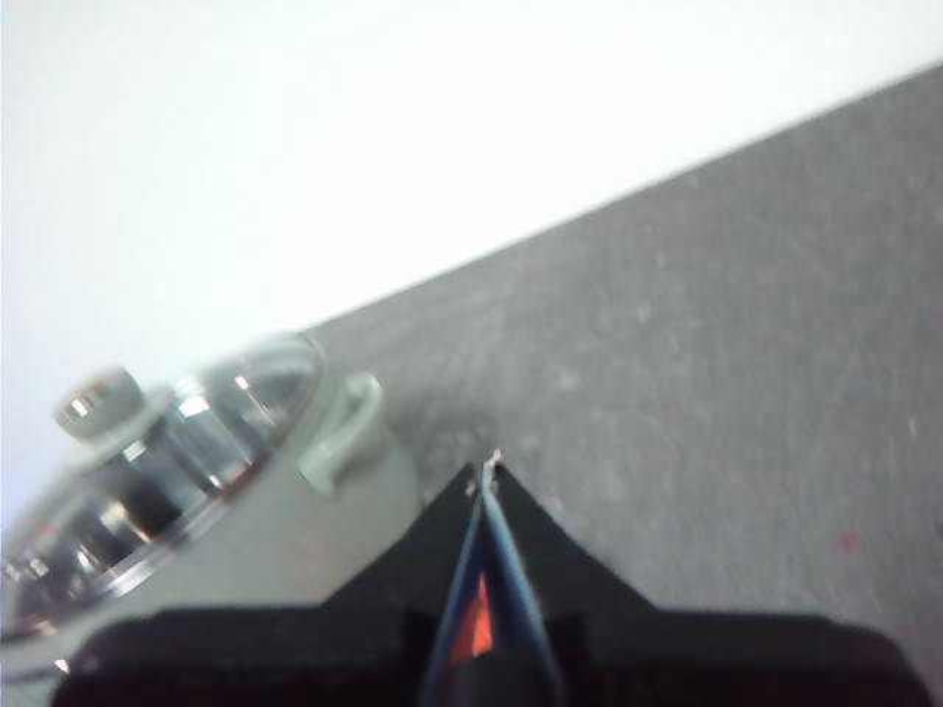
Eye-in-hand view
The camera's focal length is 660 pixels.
With respect to the gripper tips, the lateral displacement of the pot located at [236, 486] is 12 cm to the left.
The pot located at [236, 486] appears at a camera distance of 32 cm.
To line the gripper up with the pot located at [236, 486] in its own frame, it must move 11 cm down.
